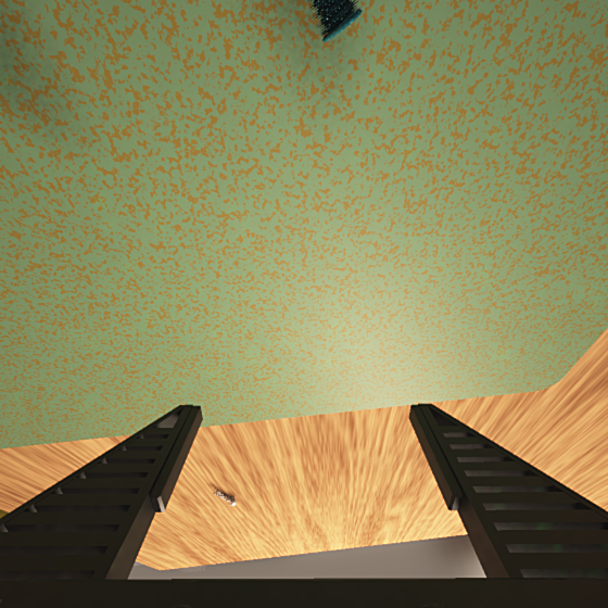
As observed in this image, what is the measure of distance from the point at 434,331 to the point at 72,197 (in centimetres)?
15.5

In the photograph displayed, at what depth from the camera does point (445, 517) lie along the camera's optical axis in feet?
1.326

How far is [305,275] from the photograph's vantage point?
0.119 metres

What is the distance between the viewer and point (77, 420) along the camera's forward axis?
0.577ft

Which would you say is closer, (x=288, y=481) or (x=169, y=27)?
(x=169, y=27)

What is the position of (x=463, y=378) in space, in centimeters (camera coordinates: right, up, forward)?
(9.5, -4.5, 17.8)

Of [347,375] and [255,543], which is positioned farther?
[255,543]

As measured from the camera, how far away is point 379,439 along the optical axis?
0.741ft

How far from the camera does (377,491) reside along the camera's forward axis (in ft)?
1.010

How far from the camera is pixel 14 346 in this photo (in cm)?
13.3

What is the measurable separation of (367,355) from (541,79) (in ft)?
0.395

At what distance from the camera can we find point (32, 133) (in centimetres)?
8.1

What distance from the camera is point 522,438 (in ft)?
0.808

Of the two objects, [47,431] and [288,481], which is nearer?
[47,431]

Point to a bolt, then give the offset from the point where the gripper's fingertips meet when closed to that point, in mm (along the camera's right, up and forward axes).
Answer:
(229, 498), offset (-69, -147, 183)

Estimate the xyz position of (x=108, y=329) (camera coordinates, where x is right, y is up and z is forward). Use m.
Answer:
(-0.086, -0.011, 0.130)

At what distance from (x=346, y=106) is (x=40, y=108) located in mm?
81

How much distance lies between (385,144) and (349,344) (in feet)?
0.298
